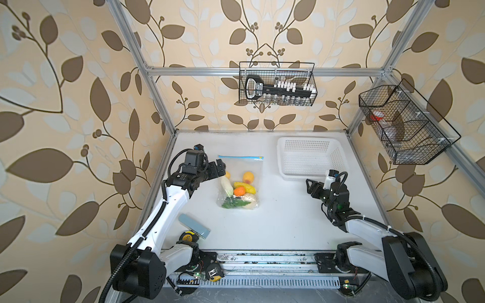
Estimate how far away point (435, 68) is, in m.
0.689
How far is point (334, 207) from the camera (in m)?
0.696
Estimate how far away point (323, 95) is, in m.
1.058
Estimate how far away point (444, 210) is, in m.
0.668
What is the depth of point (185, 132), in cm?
123.1
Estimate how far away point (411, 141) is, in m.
0.752
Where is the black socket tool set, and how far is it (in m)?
(256, 88), 0.856 m
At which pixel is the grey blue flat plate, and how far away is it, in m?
(192, 224), 0.854 m
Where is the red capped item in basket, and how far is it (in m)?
(379, 115), 0.820 m
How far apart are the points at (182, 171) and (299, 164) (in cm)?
68.1
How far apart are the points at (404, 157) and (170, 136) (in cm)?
125.2
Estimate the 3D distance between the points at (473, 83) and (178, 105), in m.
1.245
